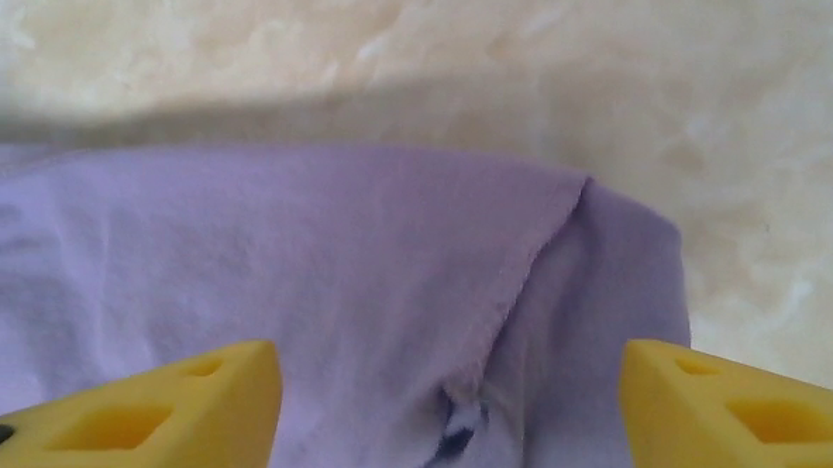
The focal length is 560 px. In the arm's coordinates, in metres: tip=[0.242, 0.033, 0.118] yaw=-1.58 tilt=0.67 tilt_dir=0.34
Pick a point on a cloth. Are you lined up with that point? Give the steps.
Cloth: at (159, 275)
Going straight down, the gripper lands at: (510, 323)
Gap right in the image: about -0.124 m
Gap up in the image: about 0.012 m
Image right, in the arm's axes = (cos(yaw), sin(yaw)) = (cos(-1.58), sin(-1.58)) = (-0.009, -1.000)
Image up, in the arm's axes = (-sin(yaw), cos(yaw)) = (1.000, -0.009)
Move = gap right * image right + gap up * image up = -0.124 * (-0.009, -1.000) + 0.012 * (1.000, -0.009) = (0.013, 0.124) m
Goal = tip + move = (0.242, 0.033) + (0.013, 0.124) = (0.255, 0.157) m
Length of the move = sqrt(0.013^2 + 0.124^2) = 0.125 m
Lined up (within 0.02 m)? 0.125 >= 0.02, so no
